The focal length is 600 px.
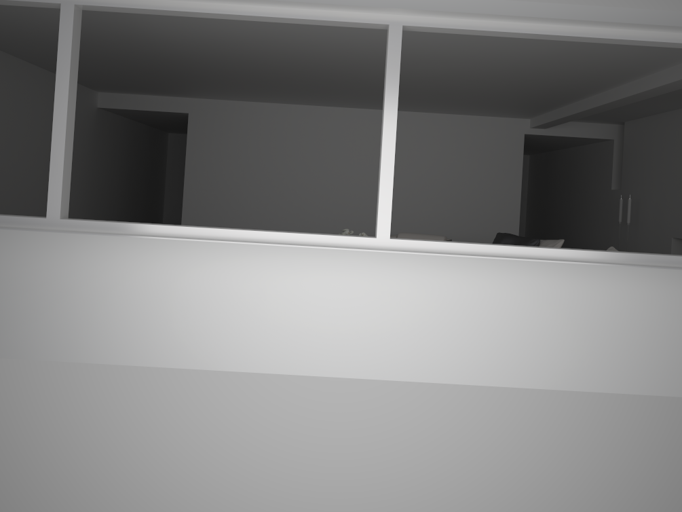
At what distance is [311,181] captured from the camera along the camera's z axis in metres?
9.15

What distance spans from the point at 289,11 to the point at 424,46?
196 cm

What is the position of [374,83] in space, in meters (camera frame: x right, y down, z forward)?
(0.40, -2.03, 6.87)

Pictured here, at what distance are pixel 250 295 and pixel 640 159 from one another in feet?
22.2

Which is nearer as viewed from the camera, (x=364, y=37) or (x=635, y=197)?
(x=364, y=37)

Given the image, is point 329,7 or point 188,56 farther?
point 188,56

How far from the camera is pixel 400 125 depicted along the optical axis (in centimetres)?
908

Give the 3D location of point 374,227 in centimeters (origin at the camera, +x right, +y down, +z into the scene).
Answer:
(52, -43, 924)

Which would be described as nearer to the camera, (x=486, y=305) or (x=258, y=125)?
(x=486, y=305)

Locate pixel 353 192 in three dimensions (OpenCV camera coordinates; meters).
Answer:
(0.19, -0.97, 9.17)

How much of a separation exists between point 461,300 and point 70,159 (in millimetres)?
2587

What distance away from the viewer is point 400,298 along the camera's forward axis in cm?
391

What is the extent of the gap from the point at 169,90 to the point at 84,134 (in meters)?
1.45

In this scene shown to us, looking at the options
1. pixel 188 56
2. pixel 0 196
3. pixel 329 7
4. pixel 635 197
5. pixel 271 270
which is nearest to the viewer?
pixel 329 7

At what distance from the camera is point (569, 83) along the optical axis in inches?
245

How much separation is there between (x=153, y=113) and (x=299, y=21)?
6.56 m

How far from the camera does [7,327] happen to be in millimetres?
3896

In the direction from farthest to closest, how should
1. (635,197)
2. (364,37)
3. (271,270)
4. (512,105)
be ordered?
(635,197), (512,105), (364,37), (271,270)

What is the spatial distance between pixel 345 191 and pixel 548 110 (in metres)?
3.17

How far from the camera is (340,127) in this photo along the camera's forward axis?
29.8 feet

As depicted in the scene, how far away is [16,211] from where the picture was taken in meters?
7.00

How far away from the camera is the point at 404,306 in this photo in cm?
392

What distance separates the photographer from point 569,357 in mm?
3970
